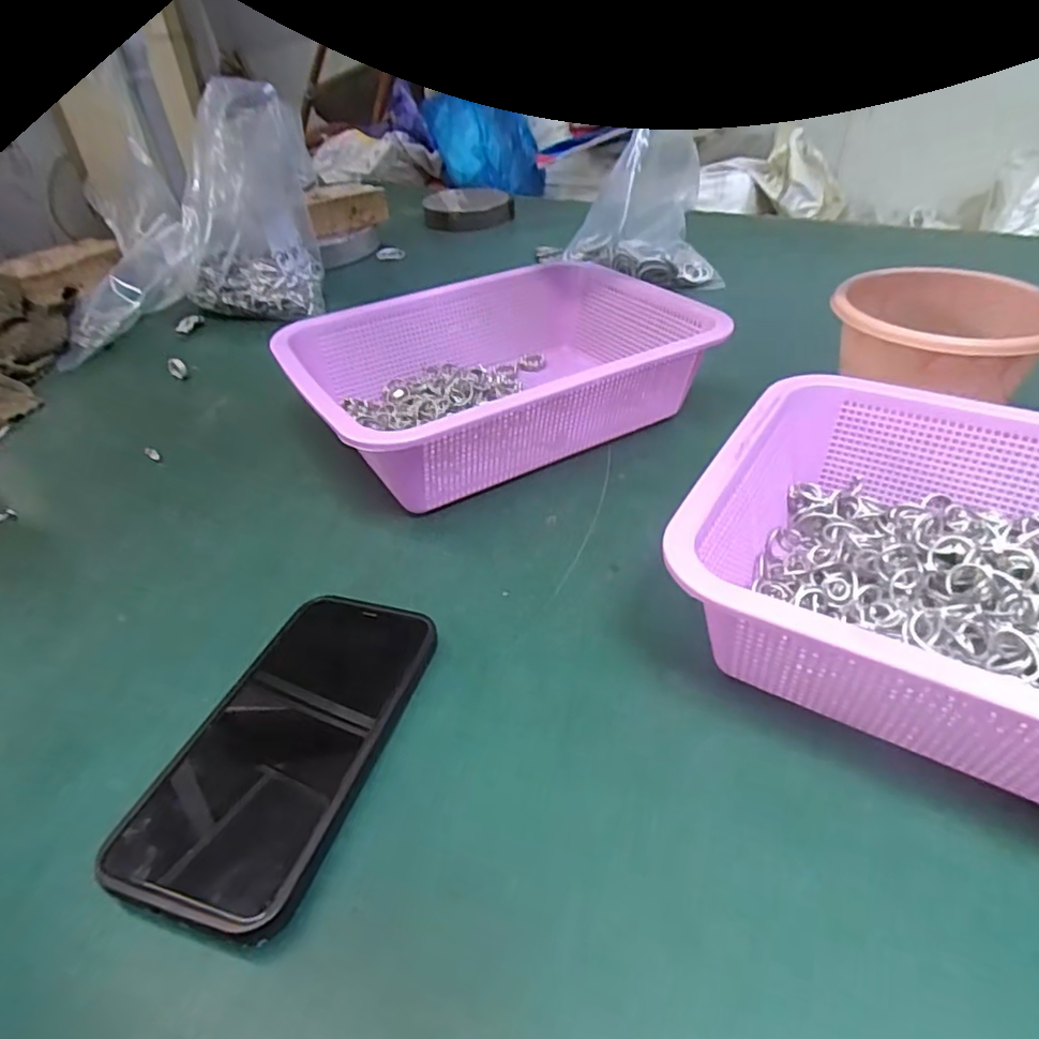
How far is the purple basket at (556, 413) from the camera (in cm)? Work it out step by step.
Endpoints: (326, 425), (734, 323)
True size: about 33.2 cm
Size in the image = sqrt((734 - 326)^2 + (425 - 323)^2) = 421 px
Focal length: about 630 px
Distance from the camera = focal length * true size / size in the image = 630 * 33.2 / 421 = 49.7 cm
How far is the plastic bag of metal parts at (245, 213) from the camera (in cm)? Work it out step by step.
Endpoints: (240, 77), (256, 319)
True size: about 26.7 cm
Size in the image = sqrt((256 - 240)^2 + (319 - 77)^2) = 243 px
Distance from the camera = focal length * true size / size in the image = 630 * 26.7 / 243 = 69.2 cm
